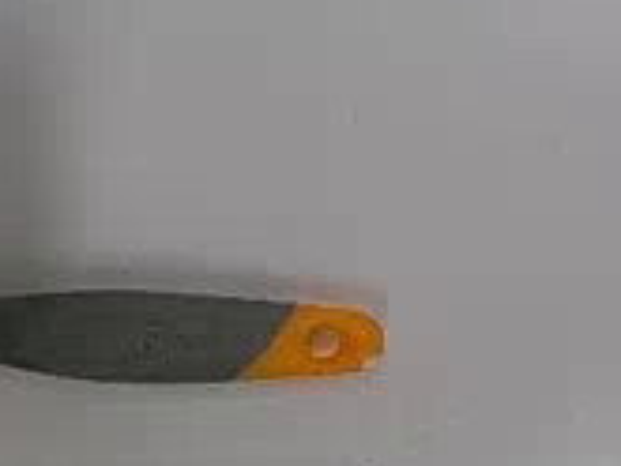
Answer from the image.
**Question:** Which would the camera see as farther away: the surface at (x=577, y=411) or the surface at (x=299, y=1)? Tell me briefly.
**Answer:** I think the surface at (x=577, y=411).

**Question:** Tell me the distance from the viewpoint to the surface at (x=167, y=400). Measure in cm. Tell me briefly.
**Answer:** Looks like 22.0 cm.

**Question:** please estimate depth for the surface at (x=238, y=137)
Measure in cm. Tell me briefly.
**Answer:** About 21.8 cm.

**Question:** Determine the distance from the surface at (x=88, y=279) to the surface at (x=299, y=1). Measure in cm. Tell me briefly.
**Answer:** It's about 9.3 cm.

**Question:** For this image, determine the depth of the surface at (x=227, y=20). Measure in cm. Tell me briefly.
**Answer:** The surface at (x=227, y=20) sits about 21.4 cm away.

**Question:** Please tell me the depth of the surface at (x=88, y=279) as seen from the camera. Measure in cm. Tell me briefly.
**Answer:** About 21.1 cm from the camera.

